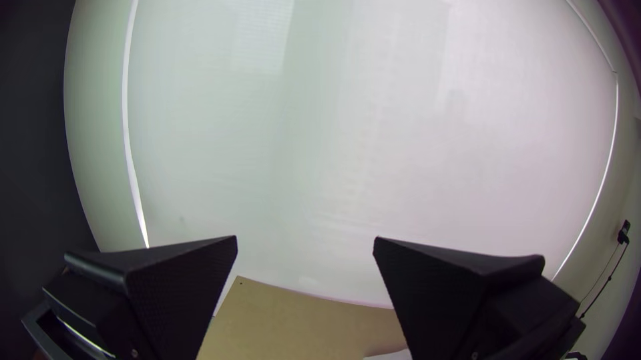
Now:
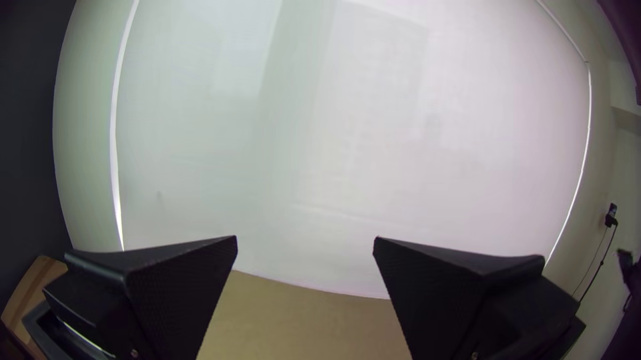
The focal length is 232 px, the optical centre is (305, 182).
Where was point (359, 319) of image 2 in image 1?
[364, 328]
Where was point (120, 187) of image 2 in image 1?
[138, 201]
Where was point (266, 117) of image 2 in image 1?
[278, 145]
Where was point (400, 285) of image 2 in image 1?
on the gripper
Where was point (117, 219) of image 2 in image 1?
[138, 228]
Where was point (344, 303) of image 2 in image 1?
[352, 312]
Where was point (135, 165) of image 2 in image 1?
[150, 182]
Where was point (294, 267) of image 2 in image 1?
[307, 279]
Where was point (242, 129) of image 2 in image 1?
[253, 156]
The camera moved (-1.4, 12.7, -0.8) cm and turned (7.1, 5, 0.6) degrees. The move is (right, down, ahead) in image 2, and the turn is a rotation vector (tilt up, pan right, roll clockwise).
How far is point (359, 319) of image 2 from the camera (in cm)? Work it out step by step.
Same point in image 1: (364, 328)
Lens distortion: too large to triangulate
Depth ≈ 51.8 cm
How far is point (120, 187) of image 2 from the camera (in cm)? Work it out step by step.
Same point in image 1: (138, 201)
Lens distortion: too large to triangulate
Depth ≈ 57.5 cm
